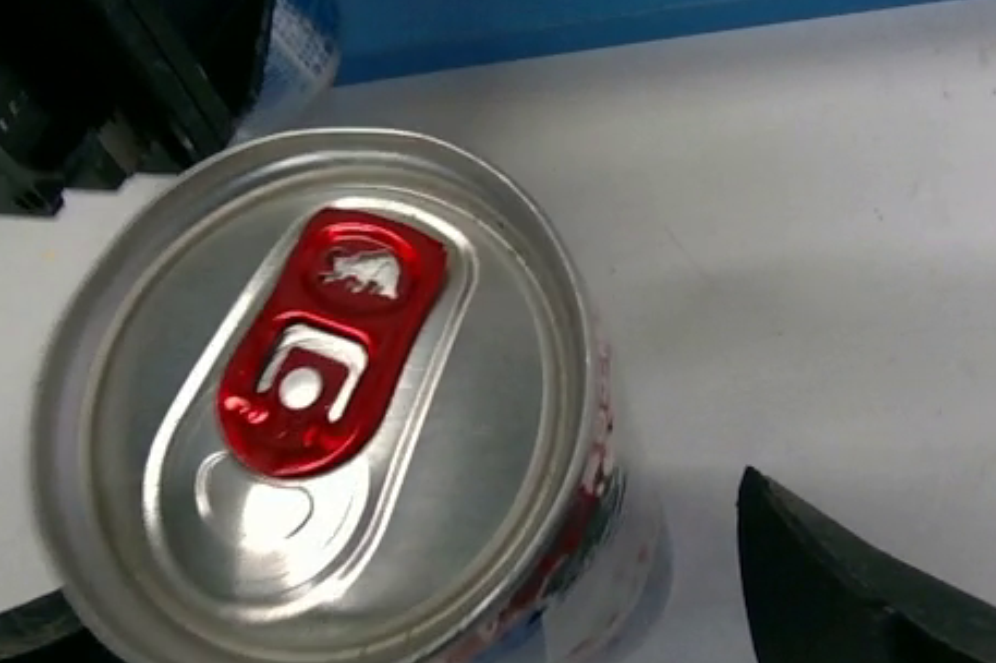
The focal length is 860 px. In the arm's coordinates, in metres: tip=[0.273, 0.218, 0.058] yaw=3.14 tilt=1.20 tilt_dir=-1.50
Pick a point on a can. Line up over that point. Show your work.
Can: pixel (336, 461)
Where the gripper would land: (530, 499)
Offset right in the picture: about 0.003 m
Offset up in the picture: about -0.013 m (as if seen from straight overhead; perspective puts the point's pixel above the landing spot)
Picture right, in the arm's axes = (cos(yaw), sin(yaw)) = (cos(3.14), sin(3.14)) = (-1.000, 0.002)
Picture up, in the arm's axes = (-sin(yaw), cos(yaw)) = (-0.002, -1.000)
Move = offset right * picture right + offset up * picture up = 0.003 * (-1.000, 0.002) + (-0.013) * (-0.002, -1.000) = (-0.003, 0.013) m
Goal = tip + move = (0.273, 0.218) + (-0.003, 0.013) = (0.270, 0.231) m
Length of the move = sqrt((-0.003)^2 + 0.013^2) = 0.013 m
Lined up already (within 0.02 m)? 0.013 < 0.02, so yes
